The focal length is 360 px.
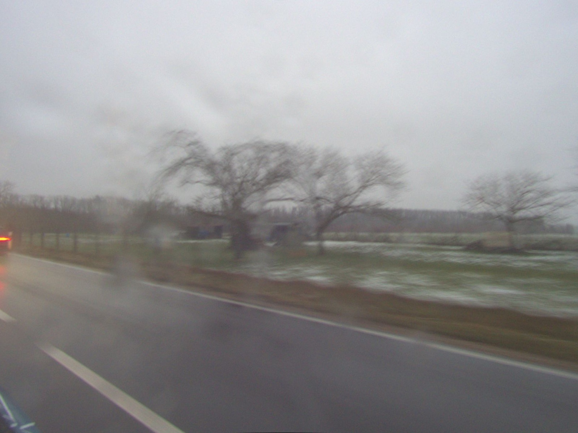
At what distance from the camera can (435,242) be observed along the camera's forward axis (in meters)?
45.7

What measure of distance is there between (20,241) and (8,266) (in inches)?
40.8

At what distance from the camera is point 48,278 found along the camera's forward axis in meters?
9.63

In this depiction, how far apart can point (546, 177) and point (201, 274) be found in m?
33.5

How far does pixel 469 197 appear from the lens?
123 feet

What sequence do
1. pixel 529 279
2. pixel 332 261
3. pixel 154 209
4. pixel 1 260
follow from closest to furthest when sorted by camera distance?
pixel 1 260 < pixel 529 279 < pixel 332 261 < pixel 154 209

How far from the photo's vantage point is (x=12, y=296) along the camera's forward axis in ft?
44.9

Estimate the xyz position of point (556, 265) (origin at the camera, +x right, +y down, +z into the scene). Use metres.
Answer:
(17.23, 3.03, 23.49)

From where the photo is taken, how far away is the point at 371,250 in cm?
3674

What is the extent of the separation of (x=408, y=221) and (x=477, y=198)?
14.0m

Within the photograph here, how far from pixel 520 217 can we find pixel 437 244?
11.2m

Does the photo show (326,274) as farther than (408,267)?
No

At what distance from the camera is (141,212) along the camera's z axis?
73.3m

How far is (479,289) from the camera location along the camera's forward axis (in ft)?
43.6

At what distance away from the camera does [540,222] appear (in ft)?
114

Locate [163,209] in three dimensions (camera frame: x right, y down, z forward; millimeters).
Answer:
(-25688, -1505, 73521)

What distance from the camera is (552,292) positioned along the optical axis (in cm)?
1252

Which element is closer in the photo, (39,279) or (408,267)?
(39,279)

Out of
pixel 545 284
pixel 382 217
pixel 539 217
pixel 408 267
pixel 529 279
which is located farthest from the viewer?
pixel 539 217

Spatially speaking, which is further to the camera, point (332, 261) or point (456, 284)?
point (332, 261)

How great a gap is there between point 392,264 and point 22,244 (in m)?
19.3

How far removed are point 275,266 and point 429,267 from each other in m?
9.27

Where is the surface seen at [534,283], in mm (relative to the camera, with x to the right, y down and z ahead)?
(10269, 2712, 15205)
